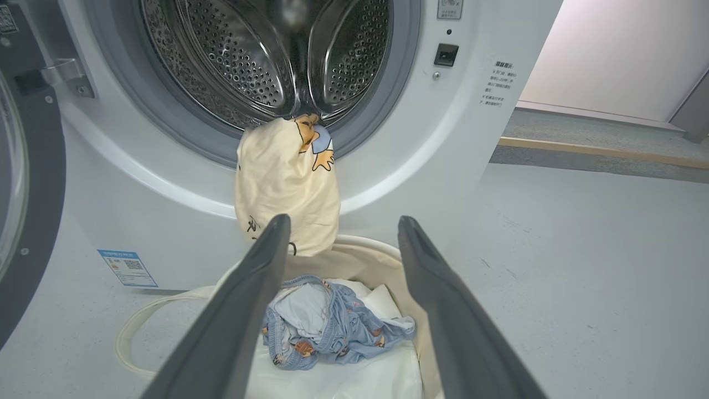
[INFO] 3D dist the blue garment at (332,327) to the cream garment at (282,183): 19 cm.
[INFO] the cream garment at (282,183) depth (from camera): 33 cm.
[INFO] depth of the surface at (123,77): 29 cm.
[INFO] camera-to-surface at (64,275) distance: 54 cm.
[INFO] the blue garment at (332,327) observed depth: 35 cm.
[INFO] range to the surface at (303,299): 38 cm.
